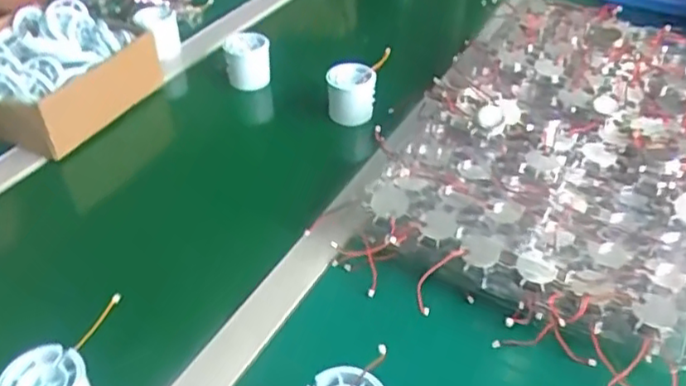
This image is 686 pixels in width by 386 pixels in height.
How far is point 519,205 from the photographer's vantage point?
1.857 ft

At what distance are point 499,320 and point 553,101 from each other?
0.271 m

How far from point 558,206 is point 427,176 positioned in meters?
0.118

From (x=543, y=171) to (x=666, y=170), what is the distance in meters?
0.108

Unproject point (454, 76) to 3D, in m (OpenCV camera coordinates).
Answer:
(0.119, -0.124, 0.691)

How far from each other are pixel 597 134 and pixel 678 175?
0.087 metres

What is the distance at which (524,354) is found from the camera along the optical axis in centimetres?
49.8

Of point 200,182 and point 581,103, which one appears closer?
point 581,103

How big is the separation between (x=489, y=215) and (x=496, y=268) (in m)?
0.055

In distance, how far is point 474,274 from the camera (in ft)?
1.715

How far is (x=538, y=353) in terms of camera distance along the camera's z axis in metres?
0.495

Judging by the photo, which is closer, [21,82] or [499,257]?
[499,257]

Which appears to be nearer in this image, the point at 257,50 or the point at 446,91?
the point at 446,91

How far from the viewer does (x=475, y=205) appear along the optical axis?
56.6cm

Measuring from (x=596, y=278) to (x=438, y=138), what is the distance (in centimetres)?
20.5

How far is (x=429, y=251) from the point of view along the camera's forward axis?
1.793 feet

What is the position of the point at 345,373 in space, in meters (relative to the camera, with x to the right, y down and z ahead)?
(0.002, 0.121, 0.432)

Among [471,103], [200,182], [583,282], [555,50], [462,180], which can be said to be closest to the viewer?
[583,282]

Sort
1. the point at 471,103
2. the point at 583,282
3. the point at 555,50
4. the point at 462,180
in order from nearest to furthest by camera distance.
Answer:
the point at 583,282, the point at 462,180, the point at 471,103, the point at 555,50

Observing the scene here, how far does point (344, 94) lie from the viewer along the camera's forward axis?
71.9cm

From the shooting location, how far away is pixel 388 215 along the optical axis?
1.879ft

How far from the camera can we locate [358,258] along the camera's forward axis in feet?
1.822

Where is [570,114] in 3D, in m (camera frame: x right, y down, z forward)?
(0.227, -0.078, 0.647)
